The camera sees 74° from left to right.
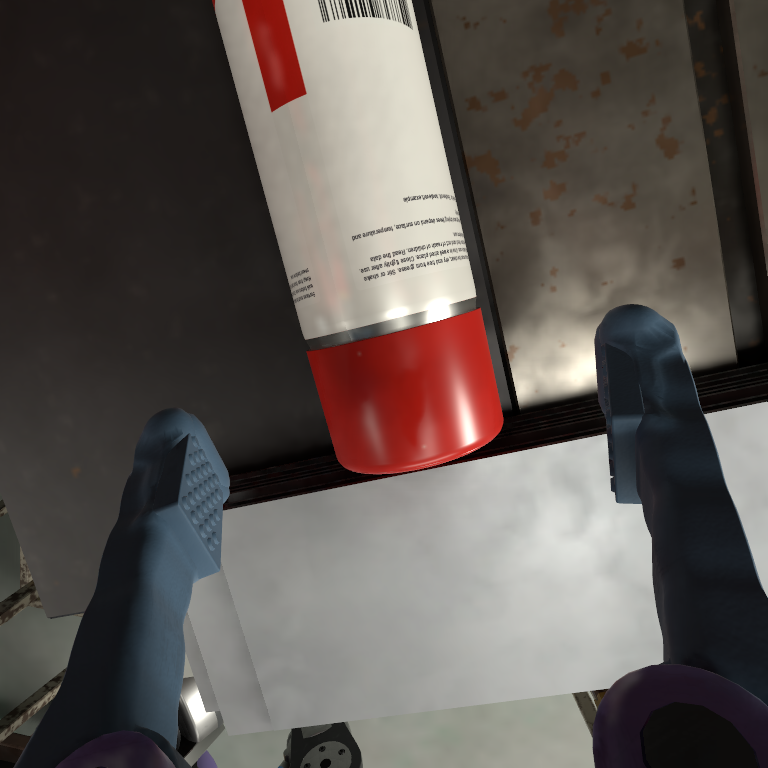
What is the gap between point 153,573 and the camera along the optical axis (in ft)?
0.310

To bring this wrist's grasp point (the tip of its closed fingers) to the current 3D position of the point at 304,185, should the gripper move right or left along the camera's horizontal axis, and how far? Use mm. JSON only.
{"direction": "left", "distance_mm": 27}

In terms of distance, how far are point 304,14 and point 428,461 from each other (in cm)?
13.5

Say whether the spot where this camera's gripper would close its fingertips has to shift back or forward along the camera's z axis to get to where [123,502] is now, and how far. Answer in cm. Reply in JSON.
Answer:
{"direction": "back", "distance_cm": 2.3}

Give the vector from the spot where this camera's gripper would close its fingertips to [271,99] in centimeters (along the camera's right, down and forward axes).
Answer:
(-3.7, -9.0, 1.7)

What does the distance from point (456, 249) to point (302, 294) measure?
5.2 cm

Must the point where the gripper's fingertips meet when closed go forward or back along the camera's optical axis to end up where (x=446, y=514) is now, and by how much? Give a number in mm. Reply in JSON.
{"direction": "forward", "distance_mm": 57}

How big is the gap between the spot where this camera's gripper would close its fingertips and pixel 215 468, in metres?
0.051

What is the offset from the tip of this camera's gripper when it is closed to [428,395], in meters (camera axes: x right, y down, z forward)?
(0.011, -0.002, 0.024)

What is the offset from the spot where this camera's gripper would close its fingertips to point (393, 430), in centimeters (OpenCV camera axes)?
(0.0, 0.9, 2.6)

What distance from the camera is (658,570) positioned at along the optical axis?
7.0 cm

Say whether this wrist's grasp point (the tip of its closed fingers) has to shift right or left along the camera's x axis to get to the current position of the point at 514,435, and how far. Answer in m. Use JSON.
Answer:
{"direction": "right", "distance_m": 0.048}

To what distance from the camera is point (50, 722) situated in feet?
0.228

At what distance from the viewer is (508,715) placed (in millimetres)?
1206

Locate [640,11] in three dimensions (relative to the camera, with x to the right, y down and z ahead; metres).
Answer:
(0.096, -0.139, 0.190)

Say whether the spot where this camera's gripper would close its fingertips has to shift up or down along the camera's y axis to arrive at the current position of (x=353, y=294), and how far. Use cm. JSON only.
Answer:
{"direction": "up", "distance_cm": 3.3}

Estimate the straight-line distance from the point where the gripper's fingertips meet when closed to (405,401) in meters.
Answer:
0.024

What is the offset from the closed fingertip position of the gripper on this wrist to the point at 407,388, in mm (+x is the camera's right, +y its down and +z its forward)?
(4, -4, 23)

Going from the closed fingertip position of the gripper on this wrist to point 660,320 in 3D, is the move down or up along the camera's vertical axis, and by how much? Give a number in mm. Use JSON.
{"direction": "up", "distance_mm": 19}
